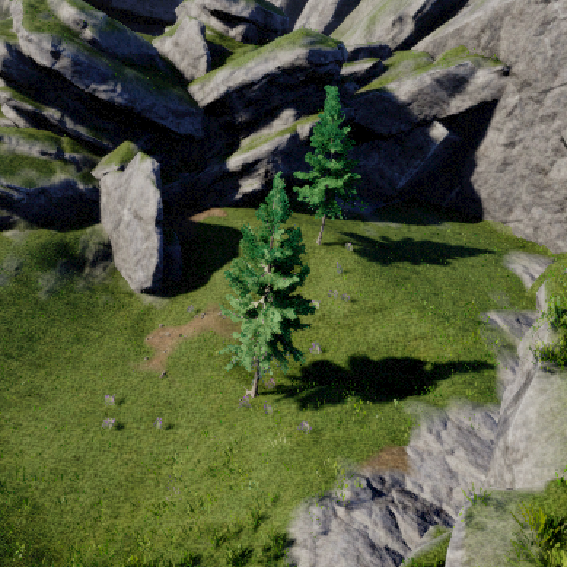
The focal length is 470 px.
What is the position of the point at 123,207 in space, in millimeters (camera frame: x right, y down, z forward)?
(-11280, -5365, 31143)

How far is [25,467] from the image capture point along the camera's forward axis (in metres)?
20.2

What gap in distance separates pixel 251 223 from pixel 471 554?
2648cm

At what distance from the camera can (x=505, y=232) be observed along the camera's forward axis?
3924 cm

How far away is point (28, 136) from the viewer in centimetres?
3198

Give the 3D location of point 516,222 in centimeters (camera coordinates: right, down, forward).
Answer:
(1774, -508, 3855)

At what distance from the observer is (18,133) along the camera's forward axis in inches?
1249

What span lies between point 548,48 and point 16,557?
41.3 meters

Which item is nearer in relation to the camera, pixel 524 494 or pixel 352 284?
pixel 524 494

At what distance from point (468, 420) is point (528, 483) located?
7788 millimetres

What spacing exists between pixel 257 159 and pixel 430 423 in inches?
873

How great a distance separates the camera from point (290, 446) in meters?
19.1

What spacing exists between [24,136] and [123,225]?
1078 centimetres

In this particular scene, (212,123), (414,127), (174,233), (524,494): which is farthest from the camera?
(414,127)

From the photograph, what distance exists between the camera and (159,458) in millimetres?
21145

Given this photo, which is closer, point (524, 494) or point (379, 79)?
point (524, 494)

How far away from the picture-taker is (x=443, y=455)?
1867 cm

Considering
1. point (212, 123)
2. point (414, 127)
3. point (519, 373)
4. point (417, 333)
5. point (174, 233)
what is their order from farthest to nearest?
point (414, 127)
point (212, 123)
point (174, 233)
point (417, 333)
point (519, 373)

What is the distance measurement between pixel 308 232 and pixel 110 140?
17183 mm

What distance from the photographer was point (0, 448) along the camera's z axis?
68.6 feet

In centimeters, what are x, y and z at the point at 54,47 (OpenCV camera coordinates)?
(-1605, -1660, 2906)

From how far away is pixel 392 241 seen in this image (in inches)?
1393
